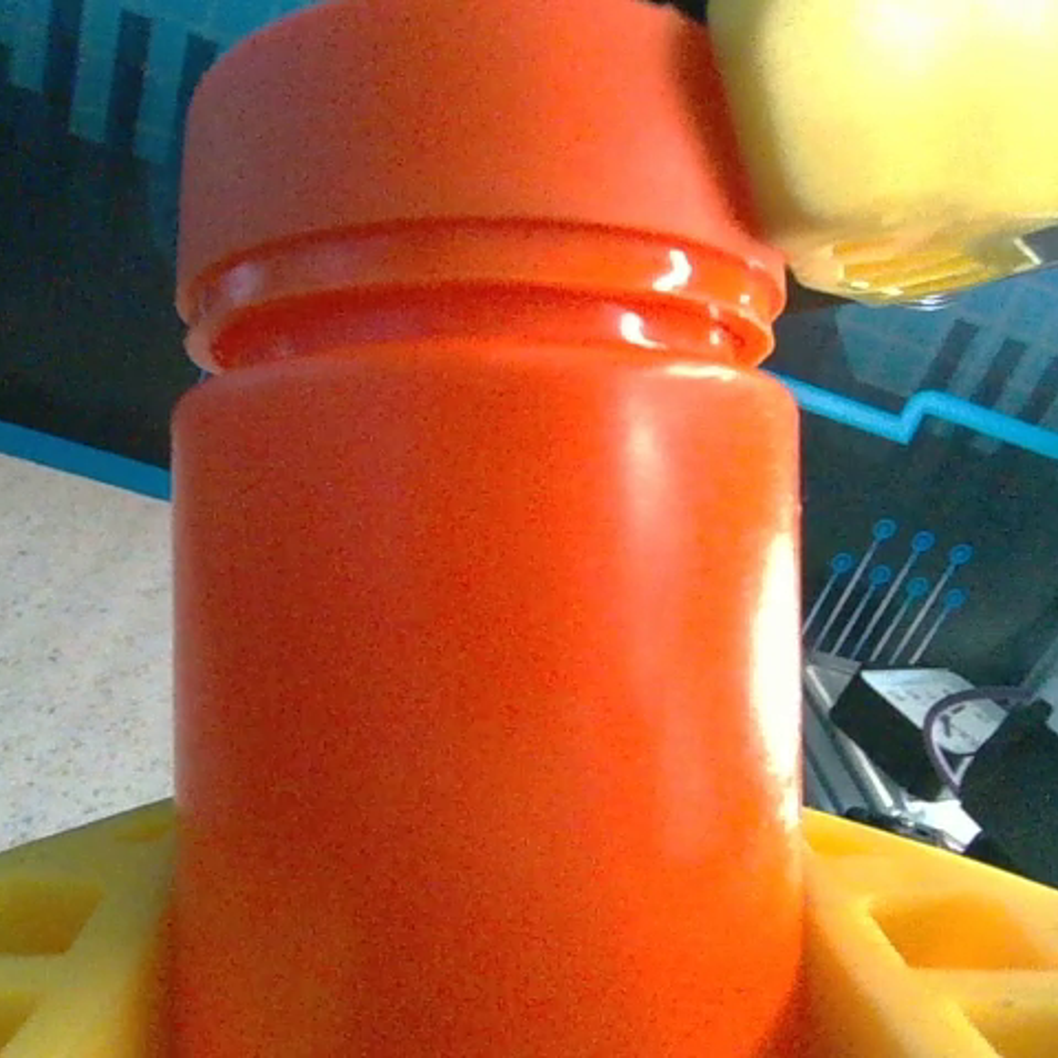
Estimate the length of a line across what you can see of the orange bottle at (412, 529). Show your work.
Actual size: about 4.5 cm
Endpoints: (175, 529), (799, 529)
Apparent size = 799 - 175 = 624 px
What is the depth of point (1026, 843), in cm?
40.0
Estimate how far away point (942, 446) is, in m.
0.674
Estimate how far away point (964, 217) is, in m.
0.068
